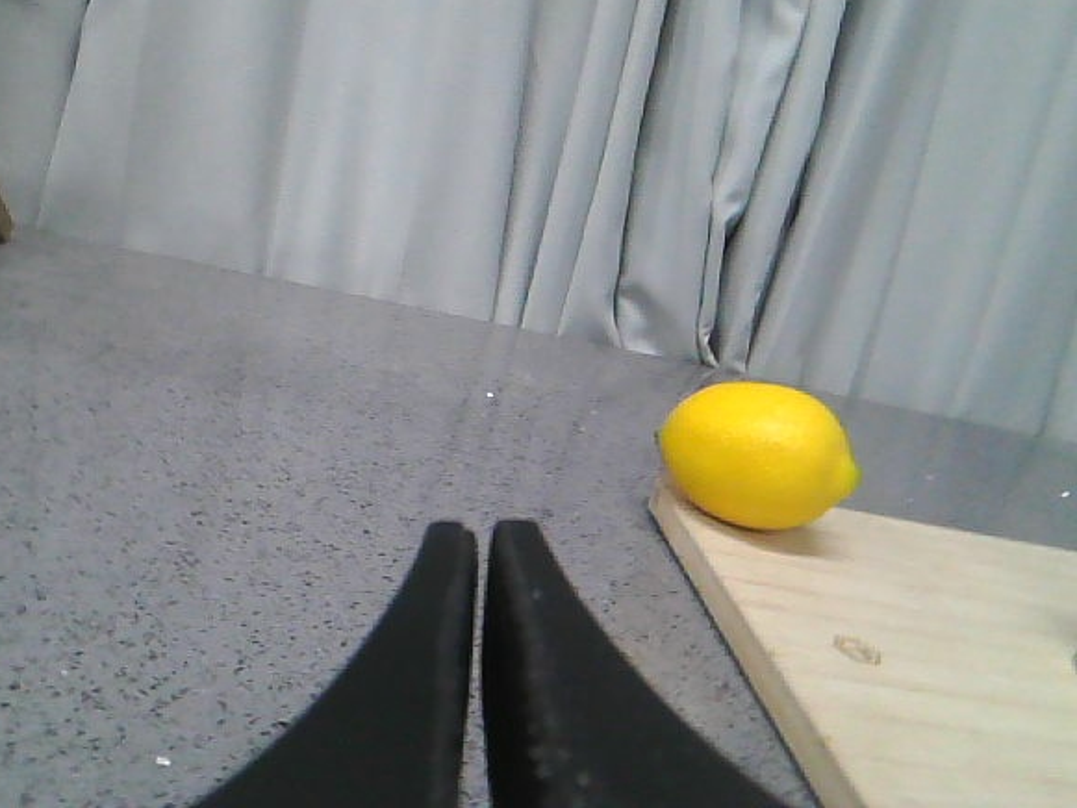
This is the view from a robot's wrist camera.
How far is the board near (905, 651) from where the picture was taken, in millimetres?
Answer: It's roughly 352 mm from the lens.
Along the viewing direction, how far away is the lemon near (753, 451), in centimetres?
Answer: 40.3 cm from the camera.
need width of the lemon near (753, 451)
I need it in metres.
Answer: roughly 0.076 m
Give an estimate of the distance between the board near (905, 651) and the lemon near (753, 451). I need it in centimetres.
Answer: Around 9.6 cm, point to point.
